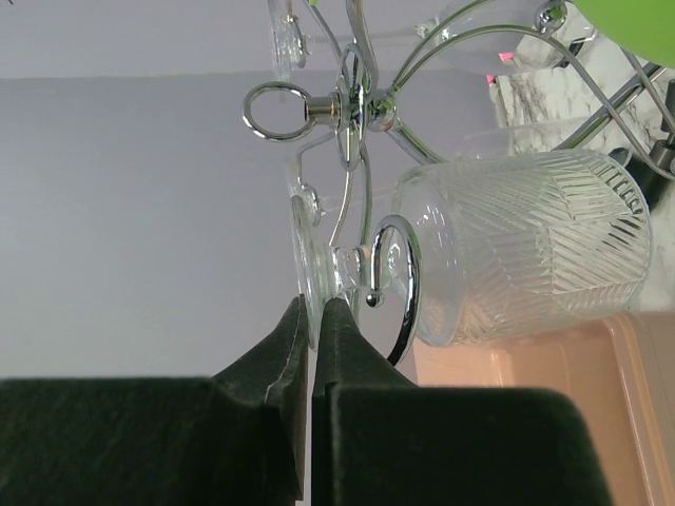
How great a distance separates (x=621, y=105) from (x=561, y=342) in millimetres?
168

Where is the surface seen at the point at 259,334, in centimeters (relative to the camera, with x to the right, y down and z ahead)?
(-10.1, 9.7, 52.1)

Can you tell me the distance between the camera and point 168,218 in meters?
0.537

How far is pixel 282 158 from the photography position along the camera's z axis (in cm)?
57.8

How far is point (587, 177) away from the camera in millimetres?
136

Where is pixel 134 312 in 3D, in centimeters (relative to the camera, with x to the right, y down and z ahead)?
(-25.3, 6.7, 50.6)

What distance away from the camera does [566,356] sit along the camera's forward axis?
0.303m

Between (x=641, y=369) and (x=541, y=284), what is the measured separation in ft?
0.796

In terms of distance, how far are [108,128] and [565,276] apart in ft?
1.967

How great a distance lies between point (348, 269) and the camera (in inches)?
5.57

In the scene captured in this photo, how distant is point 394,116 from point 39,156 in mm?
542

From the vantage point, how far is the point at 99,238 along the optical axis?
51.9 cm

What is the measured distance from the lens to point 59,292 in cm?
49.8

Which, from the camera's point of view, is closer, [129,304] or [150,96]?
[129,304]

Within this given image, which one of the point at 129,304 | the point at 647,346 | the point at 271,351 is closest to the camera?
the point at 271,351

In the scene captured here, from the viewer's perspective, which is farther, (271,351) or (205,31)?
(205,31)

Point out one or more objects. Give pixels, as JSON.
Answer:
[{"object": "silver wire wine glass rack", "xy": [353, 105]}, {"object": "clear wine glass", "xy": [528, 249]}]

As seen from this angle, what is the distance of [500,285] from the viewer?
0.126 metres
